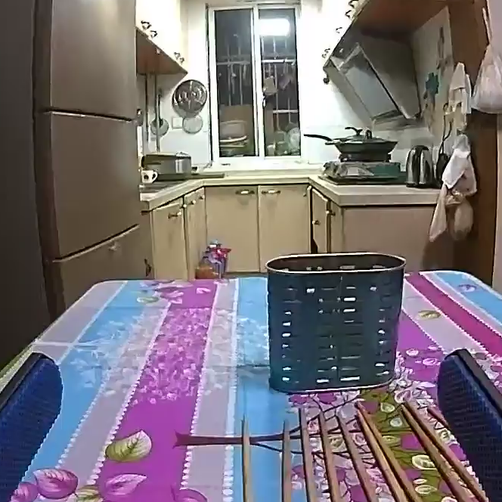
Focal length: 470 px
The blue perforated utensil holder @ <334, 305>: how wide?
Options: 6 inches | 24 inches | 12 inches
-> 6 inches
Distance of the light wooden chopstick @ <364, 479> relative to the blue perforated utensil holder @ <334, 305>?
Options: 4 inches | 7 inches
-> 7 inches
